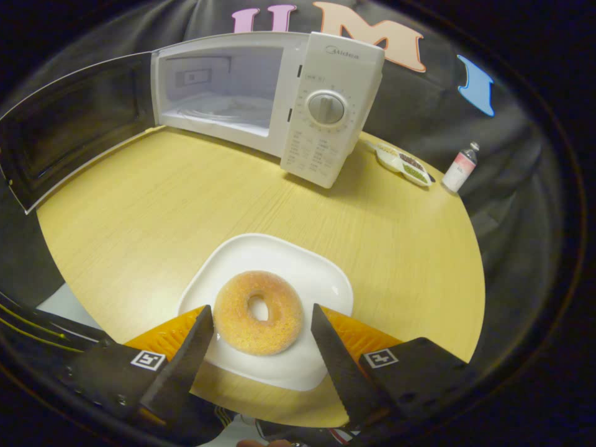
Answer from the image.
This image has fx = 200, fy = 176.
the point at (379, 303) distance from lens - 19.3 centimeters
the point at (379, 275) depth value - 21.9 centimeters
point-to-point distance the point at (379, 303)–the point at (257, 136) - 31.4 centimeters
